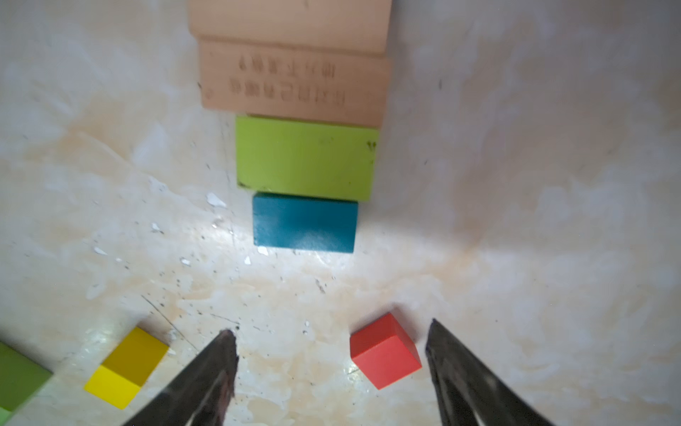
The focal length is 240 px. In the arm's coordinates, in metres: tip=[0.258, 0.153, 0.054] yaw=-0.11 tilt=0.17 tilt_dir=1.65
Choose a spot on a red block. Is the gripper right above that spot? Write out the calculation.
Red block: at (384, 354)
Where the gripper would land: (337, 276)
Error right in the picture ≈ 0.028 m
Error up in the picture ≈ -0.038 m
Picture right, in the arm's axes = (cos(yaw), sin(yaw)) = (cos(-0.11), sin(-0.11)) = (0.994, -0.110)
Picture up, in the arm's axes = (-sin(yaw), cos(yaw)) = (0.110, 0.994)
Move = error right × picture right + error up × picture up = 0.028 × (0.994, -0.110) + (-0.038) × (0.110, 0.994) = (0.024, -0.041) m
Target = tip + move = (0.258, 0.153) + (0.024, -0.041) = (0.282, 0.112) m
Distance to move = √(0.024² + (-0.041)²) = 0.048 m
Lined up (within 0.02 m)? 0.048 ≥ 0.02, so no
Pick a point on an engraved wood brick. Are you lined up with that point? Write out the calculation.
Engraved wood brick: at (261, 80)
Where the gripper would land: (337, 276)
Error right in the picture ≈ -0.030 m
Error up in the picture ≈ 0.093 m
Picture right, in the arm's axes = (cos(yaw), sin(yaw)) = (cos(-0.11), sin(-0.11)) = (0.994, -0.110)
Picture up, in the arm's axes = (-sin(yaw), cos(yaw)) = (0.110, 0.994)
Move = error right × picture right + error up × picture up = -0.030 × (0.994, -0.110) + 0.093 × (0.110, 0.994) = (-0.020, 0.096) m
Target = tip + move = (0.258, 0.153) + (-0.020, 0.096) = (0.238, 0.249) m
Distance to move = √((-0.020)² + 0.096²) = 0.098 m
Lined up (within 0.02 m)? 0.098 ≥ 0.02, so no
